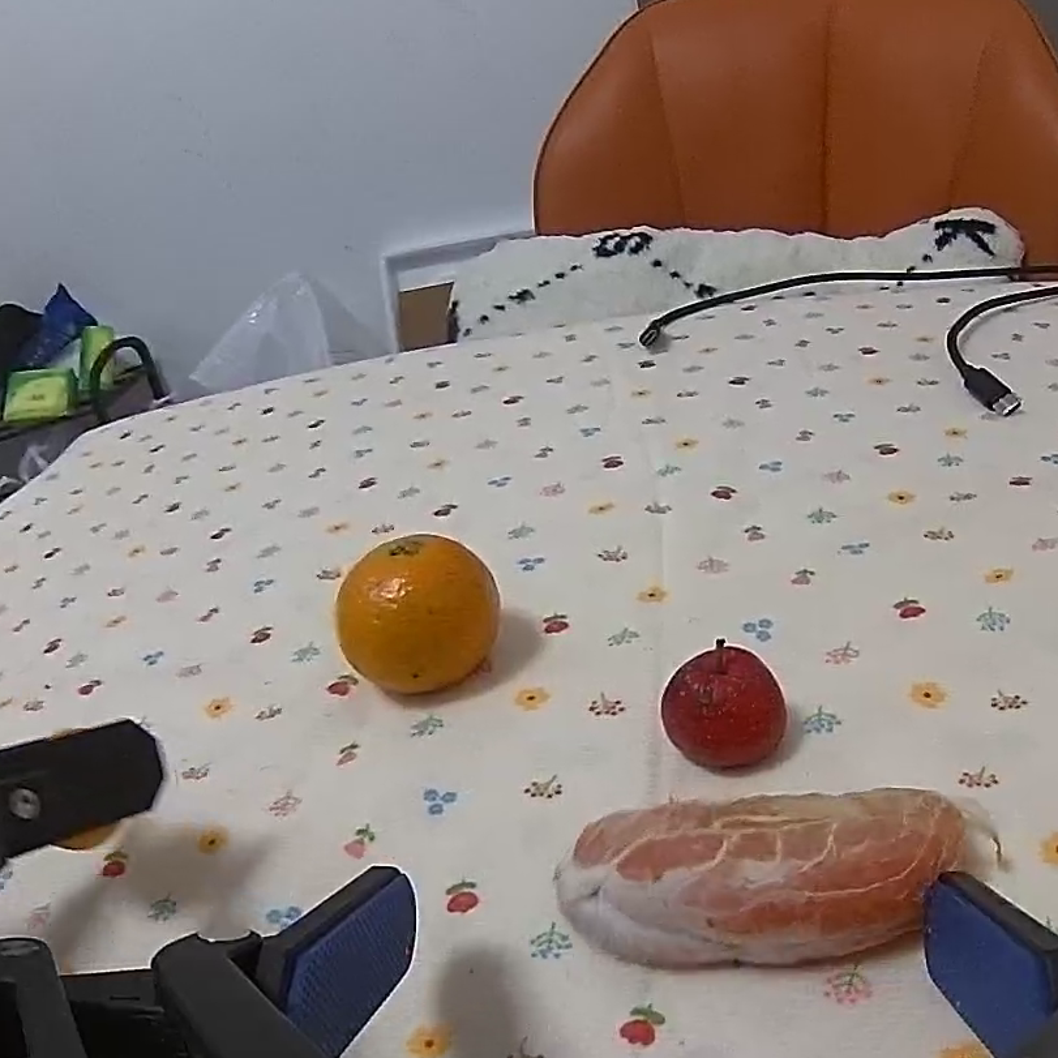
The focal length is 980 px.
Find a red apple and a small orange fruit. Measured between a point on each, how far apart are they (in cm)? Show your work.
Red apple: pixel (725, 710), depth: about 19.2 cm
Small orange fruit: pixel (422, 598), depth: about 21.7 cm
Difference in the image plane: about 7.1 cm
Depth difference = 21.7 - 19.2 = 2.5 cm
Total distance = sqrt(difference in the image plane^2 + depth difference^2) = sqrt(7.1^2 + 2.5^2) = 7.5 cm
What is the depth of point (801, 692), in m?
0.214
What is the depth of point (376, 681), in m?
0.225
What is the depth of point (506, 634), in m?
0.246
